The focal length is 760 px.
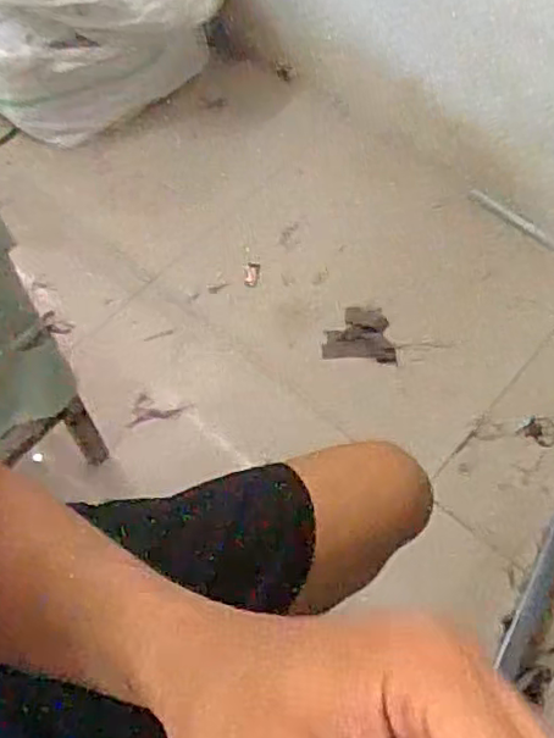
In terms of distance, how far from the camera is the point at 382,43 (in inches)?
50.37

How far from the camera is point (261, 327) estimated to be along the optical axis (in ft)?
4.167

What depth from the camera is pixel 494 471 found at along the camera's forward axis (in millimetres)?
1157

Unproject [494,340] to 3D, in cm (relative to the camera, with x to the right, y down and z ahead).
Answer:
(36.7, -4.8, 126.4)

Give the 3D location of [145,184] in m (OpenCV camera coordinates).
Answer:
(-0.226, -0.319, 1.317)

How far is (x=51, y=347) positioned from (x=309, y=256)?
23.16 inches

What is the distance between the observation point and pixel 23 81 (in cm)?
122.9

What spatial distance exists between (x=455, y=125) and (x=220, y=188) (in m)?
0.434

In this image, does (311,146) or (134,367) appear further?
(311,146)

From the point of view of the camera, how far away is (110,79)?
1.232m

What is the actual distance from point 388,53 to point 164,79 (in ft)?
1.276

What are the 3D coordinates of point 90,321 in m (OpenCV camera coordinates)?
(-0.294, -0.076, 1.213)

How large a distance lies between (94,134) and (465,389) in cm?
75.4

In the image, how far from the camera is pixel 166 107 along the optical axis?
4.412 ft

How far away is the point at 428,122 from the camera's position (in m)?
1.346

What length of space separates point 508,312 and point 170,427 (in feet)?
1.987

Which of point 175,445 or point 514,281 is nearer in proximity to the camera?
point 175,445

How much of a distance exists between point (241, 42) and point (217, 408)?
64.7cm

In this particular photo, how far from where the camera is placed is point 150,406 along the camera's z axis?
3.893ft

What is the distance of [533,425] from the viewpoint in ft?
3.920

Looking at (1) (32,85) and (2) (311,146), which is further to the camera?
(2) (311,146)
